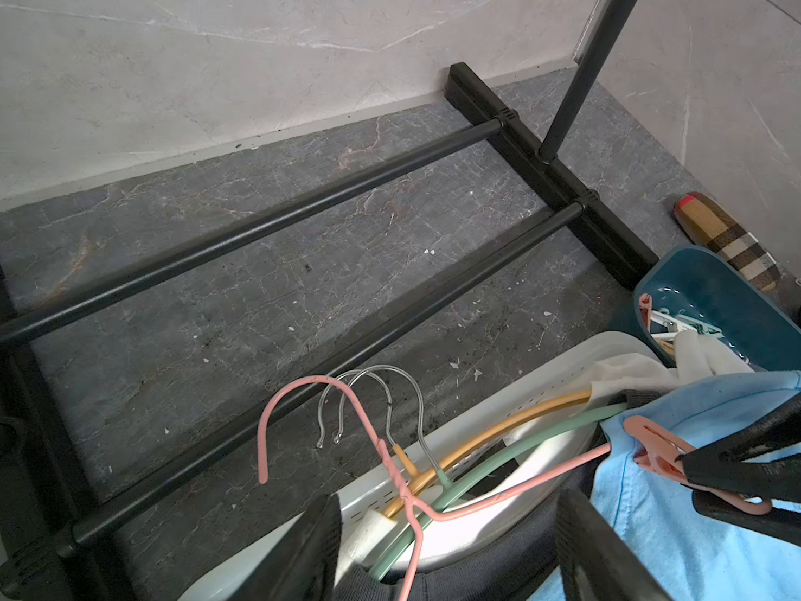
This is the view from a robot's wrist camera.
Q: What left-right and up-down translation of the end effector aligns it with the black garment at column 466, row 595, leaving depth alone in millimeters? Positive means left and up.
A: [-9, -123]
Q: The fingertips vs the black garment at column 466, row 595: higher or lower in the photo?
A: higher
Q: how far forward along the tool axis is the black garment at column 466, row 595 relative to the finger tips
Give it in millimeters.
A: 45
